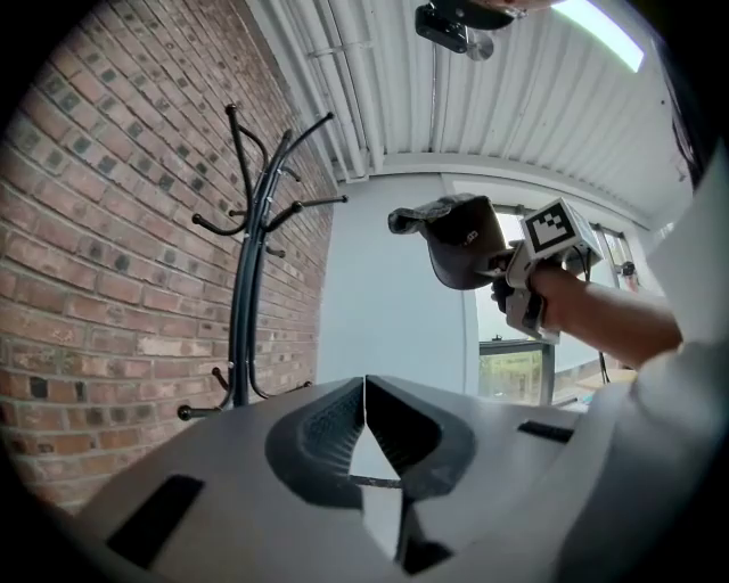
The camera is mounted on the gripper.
Which is at a greater distance from the camera, the coat stand at (x=245, y=272) or pixel (x=264, y=187)? Answer: pixel (x=264, y=187)
Is the cap at (x=458, y=238) less than 14 cm from the camera? Answer: no
Tell me the depth offset from pixel (x=432, y=298) to pixel (x=344, y=241). Answer: approximately 25.5 cm
Pixel (x=424, y=150) is how far from the camera? Answer: approximately 144.3 cm
How far off is the coat stand at (x=245, y=272) from the cap at (x=458, y=238)? Answer: approximately 41.7 cm
Depth estimate for pixel (x=243, y=333), please. Answer: approximately 27.9 cm
How far does the camera sit from pixel (x=399, y=384)? Answer: approximately 9.2 cm
